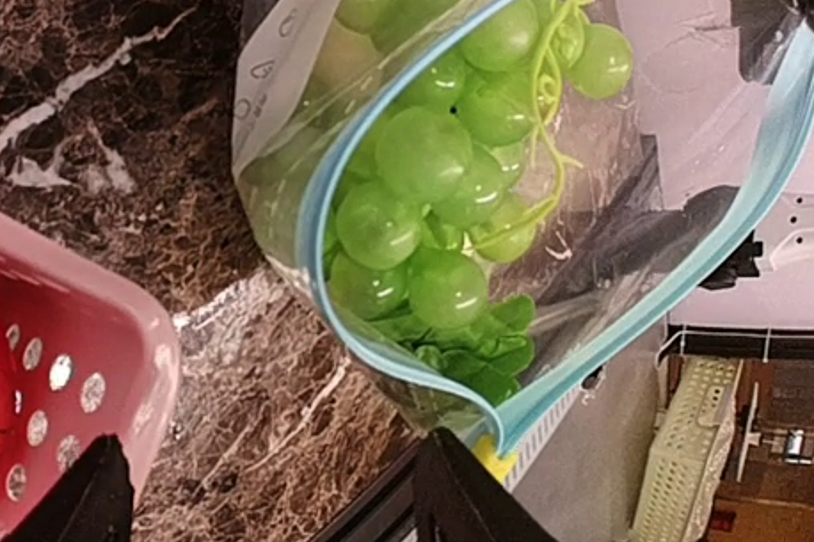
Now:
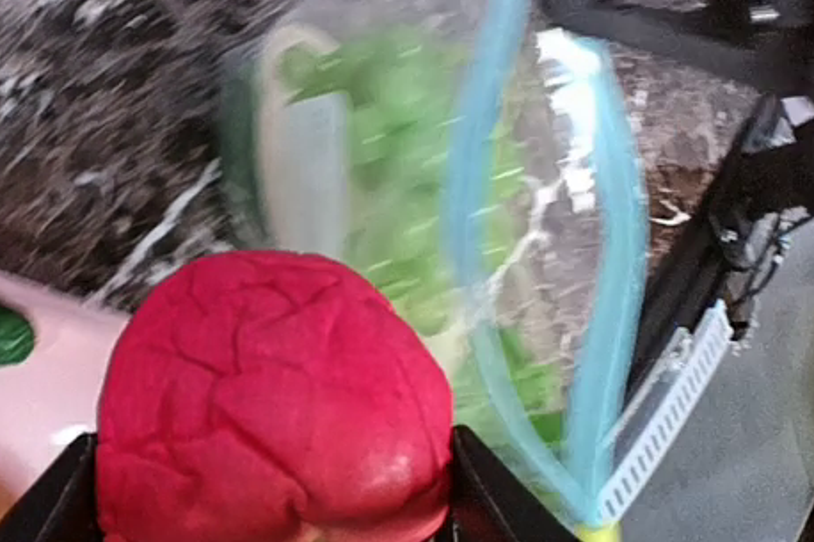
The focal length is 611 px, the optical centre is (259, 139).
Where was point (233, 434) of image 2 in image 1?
moved
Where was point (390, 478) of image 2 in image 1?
moved
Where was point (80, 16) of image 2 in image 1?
out of view
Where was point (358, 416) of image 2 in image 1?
moved
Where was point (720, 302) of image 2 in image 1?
hidden
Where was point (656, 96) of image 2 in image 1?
[571, 126]
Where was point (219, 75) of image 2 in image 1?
out of view
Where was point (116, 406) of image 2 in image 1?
on the gripper
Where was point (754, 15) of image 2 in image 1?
out of view
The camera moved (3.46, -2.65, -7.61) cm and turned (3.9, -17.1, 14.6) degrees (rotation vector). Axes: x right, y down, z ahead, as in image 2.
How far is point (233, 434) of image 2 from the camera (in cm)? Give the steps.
In image 1: it moved, so can't triangulate
Depth ≈ 7.2 cm
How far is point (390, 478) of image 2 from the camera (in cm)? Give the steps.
In image 1: it moved, so can't triangulate
Depth ≈ 7.0 cm
